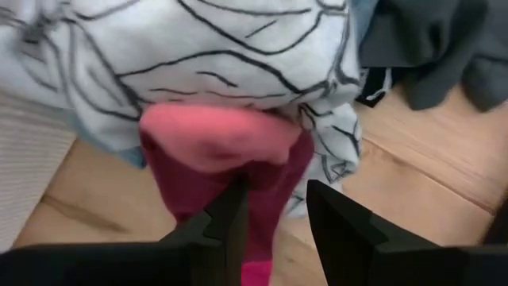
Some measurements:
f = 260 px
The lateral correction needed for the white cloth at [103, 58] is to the left.
